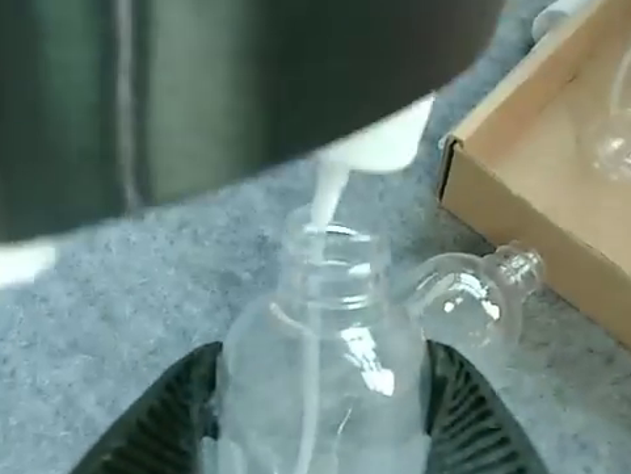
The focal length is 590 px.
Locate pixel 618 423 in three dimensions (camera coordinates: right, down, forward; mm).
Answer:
(105, 65, 200)

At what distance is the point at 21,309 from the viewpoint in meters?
0.24

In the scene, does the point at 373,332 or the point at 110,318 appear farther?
the point at 110,318

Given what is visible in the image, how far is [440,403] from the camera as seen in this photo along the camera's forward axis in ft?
0.36

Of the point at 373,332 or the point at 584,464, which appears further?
the point at 584,464

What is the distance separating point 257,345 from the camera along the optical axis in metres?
0.12

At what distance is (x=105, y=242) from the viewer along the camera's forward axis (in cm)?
25.1

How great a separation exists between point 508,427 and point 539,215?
0.383 ft

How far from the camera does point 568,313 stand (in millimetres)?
221

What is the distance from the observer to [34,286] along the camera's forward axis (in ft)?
0.80

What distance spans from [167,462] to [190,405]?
15mm

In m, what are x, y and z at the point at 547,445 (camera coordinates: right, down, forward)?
(0.080, 0.072, 0.199)

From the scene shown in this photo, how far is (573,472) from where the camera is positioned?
0.637 ft

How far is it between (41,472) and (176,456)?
5.69 inches

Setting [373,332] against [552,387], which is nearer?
[373,332]

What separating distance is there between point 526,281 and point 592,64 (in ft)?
0.39

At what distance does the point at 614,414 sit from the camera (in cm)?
20.2

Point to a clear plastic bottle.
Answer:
(318, 458)
